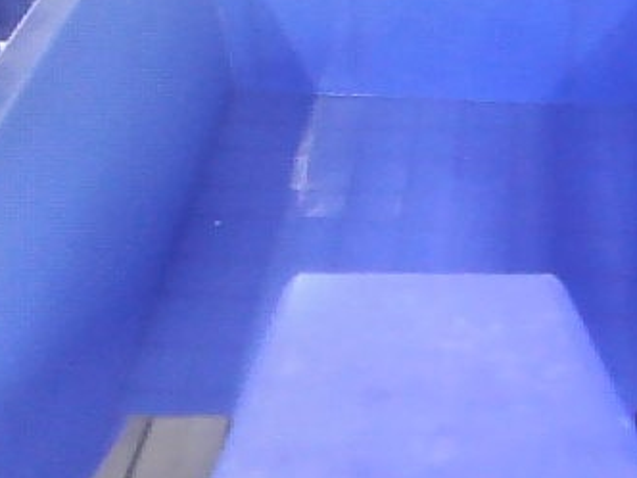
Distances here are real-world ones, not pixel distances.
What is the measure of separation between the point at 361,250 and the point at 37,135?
0.651 ft

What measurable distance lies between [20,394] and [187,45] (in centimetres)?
24.1

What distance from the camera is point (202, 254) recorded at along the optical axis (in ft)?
1.760

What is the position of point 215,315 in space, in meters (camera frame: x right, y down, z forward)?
(-0.053, 0.040, 0.504)

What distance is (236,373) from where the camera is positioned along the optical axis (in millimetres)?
475

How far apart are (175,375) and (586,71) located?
317 mm

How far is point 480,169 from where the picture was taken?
57.0 cm

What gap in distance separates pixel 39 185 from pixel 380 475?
13.22 inches

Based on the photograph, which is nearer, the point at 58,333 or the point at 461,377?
the point at 461,377

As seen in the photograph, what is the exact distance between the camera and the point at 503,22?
0.579 m

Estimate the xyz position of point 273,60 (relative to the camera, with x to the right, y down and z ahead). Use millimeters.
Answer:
(-29, -116, 621)

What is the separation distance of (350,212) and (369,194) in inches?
0.72

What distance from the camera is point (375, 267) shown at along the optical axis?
519mm

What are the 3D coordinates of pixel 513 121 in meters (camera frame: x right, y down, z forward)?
(0.125, -0.075, 0.600)

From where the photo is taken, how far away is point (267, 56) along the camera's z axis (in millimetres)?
619

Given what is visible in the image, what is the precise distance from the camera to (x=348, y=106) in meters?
0.623

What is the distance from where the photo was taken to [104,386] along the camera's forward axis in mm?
455

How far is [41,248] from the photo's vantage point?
0.396 metres

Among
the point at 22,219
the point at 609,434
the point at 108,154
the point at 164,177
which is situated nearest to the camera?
the point at 609,434

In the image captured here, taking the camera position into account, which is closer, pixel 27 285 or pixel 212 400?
pixel 27 285

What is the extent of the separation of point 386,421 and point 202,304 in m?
0.428

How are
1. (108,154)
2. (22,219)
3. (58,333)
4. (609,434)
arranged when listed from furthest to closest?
(108,154) > (58,333) > (22,219) > (609,434)

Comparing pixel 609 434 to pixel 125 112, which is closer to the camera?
pixel 609 434
